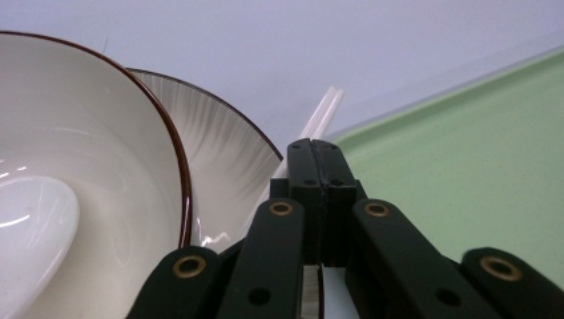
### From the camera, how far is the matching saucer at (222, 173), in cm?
The camera is separated from the matching saucer at (222, 173) by 13.3 centimeters.

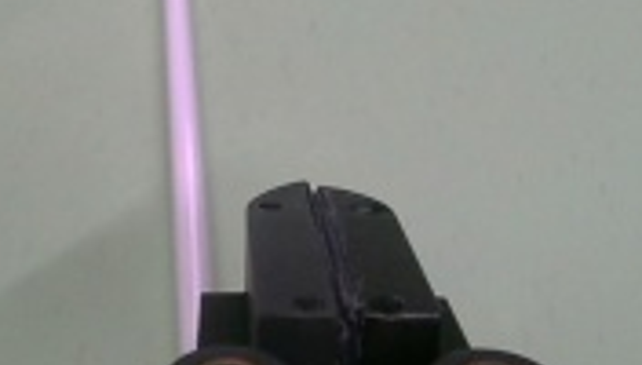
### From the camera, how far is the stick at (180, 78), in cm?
The camera is separated from the stick at (180, 78) by 13.3 centimeters.

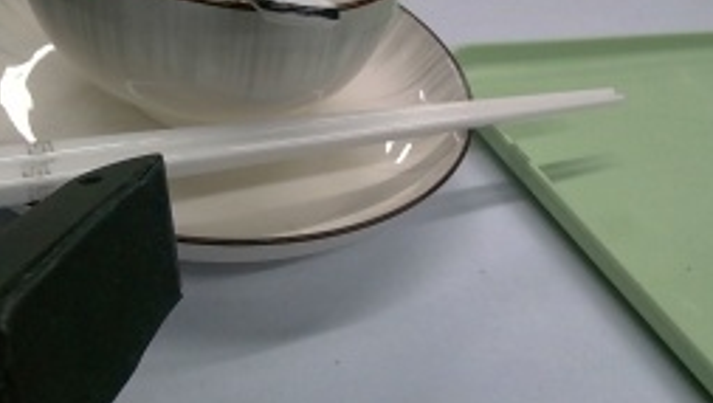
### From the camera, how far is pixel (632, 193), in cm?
The camera is separated from pixel (632, 193) by 25.8 centimeters.

